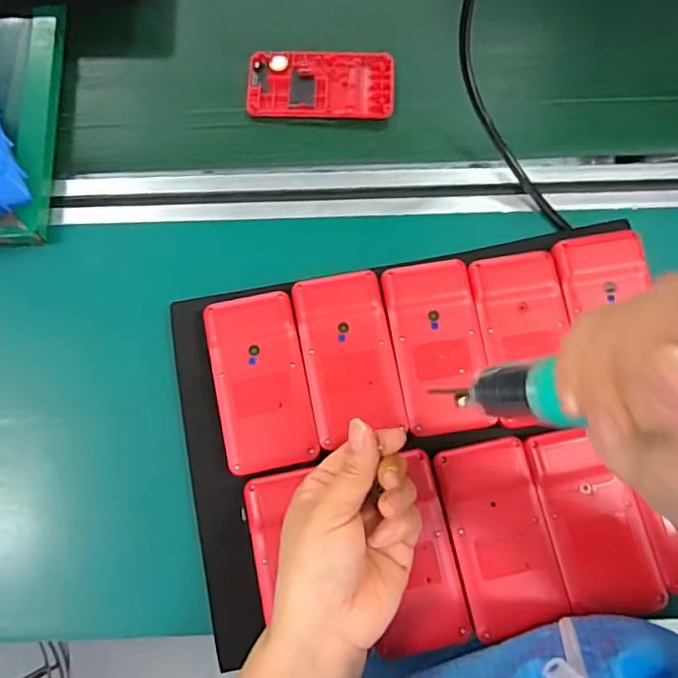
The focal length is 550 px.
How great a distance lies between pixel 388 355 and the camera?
38.4cm

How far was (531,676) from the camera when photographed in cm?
26.1

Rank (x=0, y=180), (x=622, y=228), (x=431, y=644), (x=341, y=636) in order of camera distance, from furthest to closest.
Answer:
(x=622, y=228) → (x=0, y=180) → (x=431, y=644) → (x=341, y=636)

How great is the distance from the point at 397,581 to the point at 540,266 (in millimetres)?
240

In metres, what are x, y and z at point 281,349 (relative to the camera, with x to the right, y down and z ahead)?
(-0.040, 0.007, 0.383)

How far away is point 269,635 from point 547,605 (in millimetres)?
182

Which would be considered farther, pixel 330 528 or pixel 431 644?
pixel 431 644

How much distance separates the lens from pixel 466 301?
39.6 cm

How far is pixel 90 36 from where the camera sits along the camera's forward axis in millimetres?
471

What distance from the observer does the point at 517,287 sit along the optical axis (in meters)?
0.40

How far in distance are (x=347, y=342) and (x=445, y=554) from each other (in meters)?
0.15

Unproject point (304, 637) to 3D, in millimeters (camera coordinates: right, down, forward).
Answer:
(-17, 147, 267)

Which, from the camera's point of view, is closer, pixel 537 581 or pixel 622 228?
pixel 537 581

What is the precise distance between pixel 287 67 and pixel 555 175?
0.24 meters

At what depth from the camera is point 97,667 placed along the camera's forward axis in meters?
1.04

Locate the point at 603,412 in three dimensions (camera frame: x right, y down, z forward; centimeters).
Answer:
(8.8, 2.5, 18.6)

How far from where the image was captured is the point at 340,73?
46.9cm

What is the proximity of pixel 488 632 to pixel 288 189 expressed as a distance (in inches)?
13.84

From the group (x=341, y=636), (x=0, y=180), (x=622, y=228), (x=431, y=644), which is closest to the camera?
(x=341, y=636)

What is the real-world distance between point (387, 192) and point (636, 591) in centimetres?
33.6

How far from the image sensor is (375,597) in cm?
28.6

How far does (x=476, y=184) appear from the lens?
45.0 cm

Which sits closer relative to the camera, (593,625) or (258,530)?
(593,625)
